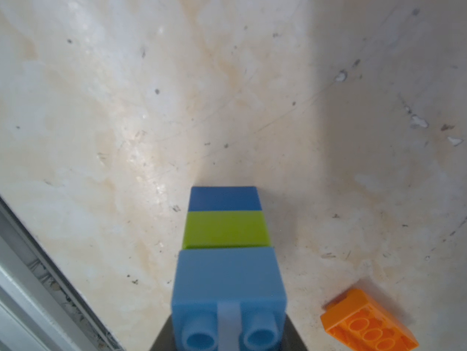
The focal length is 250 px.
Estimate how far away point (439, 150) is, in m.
0.110
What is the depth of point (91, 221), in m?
0.120
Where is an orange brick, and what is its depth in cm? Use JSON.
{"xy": [357, 321], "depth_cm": 15.3}
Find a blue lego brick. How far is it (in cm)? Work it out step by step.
Location: (229, 302)
Edges: (172, 318), (284, 314)
Size in pixels = sqrt((284 - 172)**2 + (318 - 314)**2) = 112 px
Physical size ~ 3.1 cm
Distance from the camera = focal length * physical size / size in pixels = 250 * 3.1 / 112 = 6.9 cm
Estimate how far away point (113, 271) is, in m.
0.136
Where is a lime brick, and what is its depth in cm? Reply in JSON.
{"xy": [221, 228], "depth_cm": 9.1}
